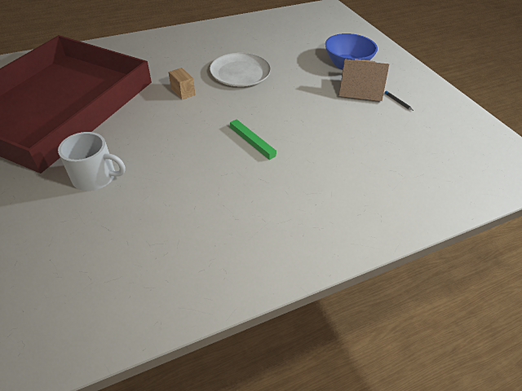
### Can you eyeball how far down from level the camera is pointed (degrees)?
About 48°.

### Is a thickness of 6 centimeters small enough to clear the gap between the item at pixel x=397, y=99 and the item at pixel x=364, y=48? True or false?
True.

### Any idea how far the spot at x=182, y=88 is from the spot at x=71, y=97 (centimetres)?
About 26 centimeters.

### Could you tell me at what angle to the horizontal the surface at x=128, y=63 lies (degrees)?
About 90°.

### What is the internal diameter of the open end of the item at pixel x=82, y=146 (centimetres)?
About 7 centimeters.

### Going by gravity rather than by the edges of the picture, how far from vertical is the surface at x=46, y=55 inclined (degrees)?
About 0°.

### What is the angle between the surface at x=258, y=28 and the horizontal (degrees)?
About 0°.

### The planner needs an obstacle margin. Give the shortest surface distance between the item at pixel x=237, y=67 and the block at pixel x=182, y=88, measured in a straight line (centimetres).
About 7 centimeters.

